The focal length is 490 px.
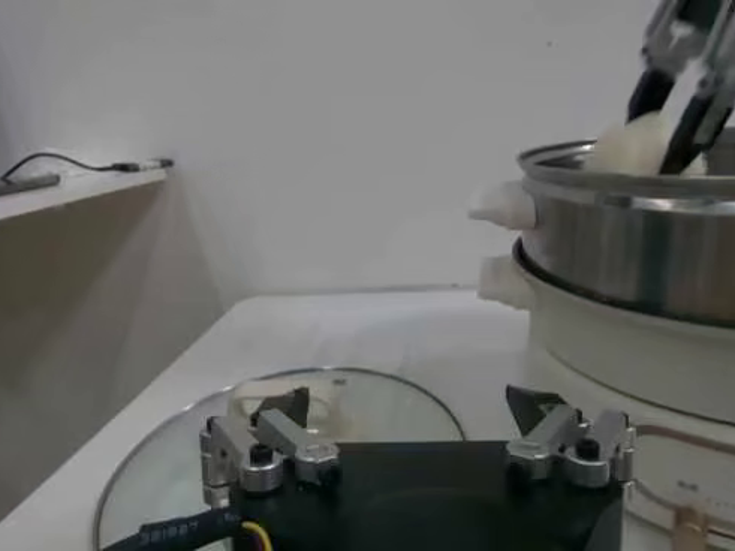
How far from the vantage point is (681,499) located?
27.0 cm

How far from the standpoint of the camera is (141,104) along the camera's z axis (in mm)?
732

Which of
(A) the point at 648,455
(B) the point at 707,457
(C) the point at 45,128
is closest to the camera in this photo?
(B) the point at 707,457

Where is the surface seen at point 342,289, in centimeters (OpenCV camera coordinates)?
(-3.9, 2.2, 76.6)

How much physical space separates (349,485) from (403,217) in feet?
1.924

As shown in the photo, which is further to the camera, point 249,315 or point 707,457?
point 249,315

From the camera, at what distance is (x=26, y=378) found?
0.915 meters

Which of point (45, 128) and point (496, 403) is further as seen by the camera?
point (45, 128)

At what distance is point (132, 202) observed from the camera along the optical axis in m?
0.779

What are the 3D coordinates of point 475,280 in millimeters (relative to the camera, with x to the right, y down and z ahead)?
(160, 8, 725)

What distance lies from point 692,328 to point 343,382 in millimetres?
327

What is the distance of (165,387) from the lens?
1.764ft

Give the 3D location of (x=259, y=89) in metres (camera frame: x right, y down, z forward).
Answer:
(-0.151, -0.261, 0.696)

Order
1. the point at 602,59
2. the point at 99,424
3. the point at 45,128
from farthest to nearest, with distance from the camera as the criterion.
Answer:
the point at 99,424 → the point at 45,128 → the point at 602,59

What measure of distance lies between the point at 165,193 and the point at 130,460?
46.2cm

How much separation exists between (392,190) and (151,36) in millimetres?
402

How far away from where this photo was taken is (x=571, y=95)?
2.054ft

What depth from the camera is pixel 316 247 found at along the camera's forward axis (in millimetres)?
752

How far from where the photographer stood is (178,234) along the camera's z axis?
30.80 inches

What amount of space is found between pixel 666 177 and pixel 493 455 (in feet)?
0.533

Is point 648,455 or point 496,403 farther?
point 496,403

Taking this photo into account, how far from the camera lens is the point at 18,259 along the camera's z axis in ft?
2.759

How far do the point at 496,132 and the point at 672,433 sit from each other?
1.579ft
